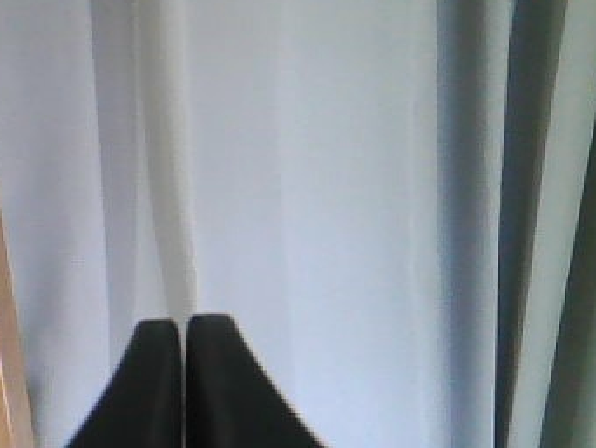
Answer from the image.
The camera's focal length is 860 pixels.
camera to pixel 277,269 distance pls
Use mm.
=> ~808 mm
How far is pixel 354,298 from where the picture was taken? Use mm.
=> ~821 mm
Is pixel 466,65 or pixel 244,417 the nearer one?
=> pixel 244,417
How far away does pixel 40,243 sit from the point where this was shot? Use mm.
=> ~805 mm
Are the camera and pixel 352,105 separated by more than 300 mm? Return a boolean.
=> true
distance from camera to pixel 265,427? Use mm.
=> ~90 mm
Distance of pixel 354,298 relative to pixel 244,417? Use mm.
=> ~733 mm
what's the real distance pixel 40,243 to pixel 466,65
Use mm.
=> ~436 mm
